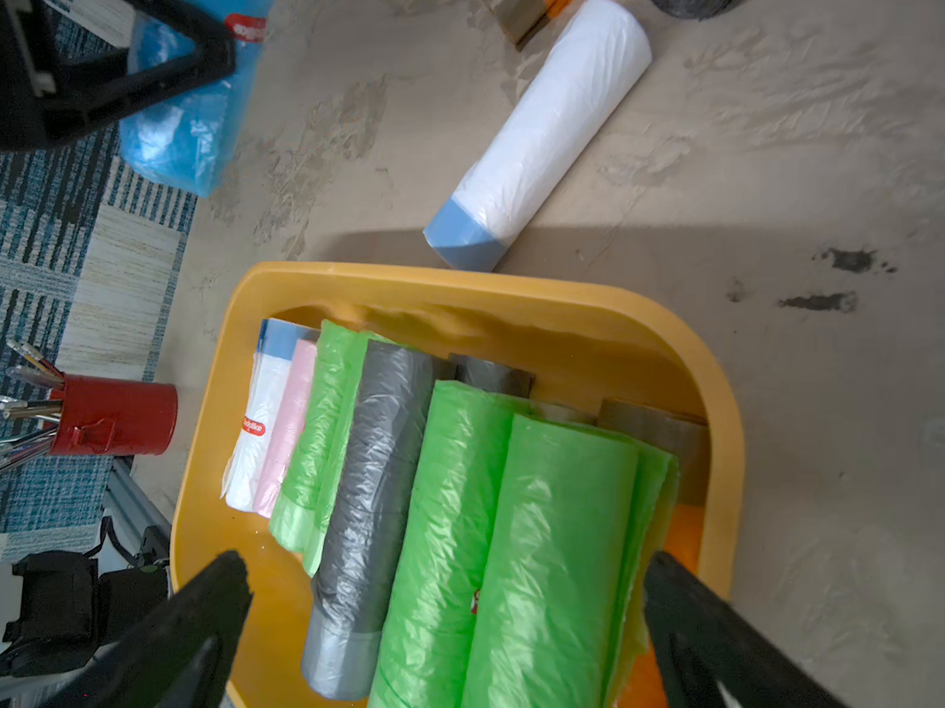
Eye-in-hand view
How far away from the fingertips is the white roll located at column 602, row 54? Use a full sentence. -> Measured at the fingertips, my distance to the white roll located at column 602, row 54 is 9.3 inches.
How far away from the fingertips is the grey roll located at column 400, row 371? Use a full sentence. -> Measured at the fingertips, my distance to the grey roll located at column 400, row 371 is 4.1 inches.
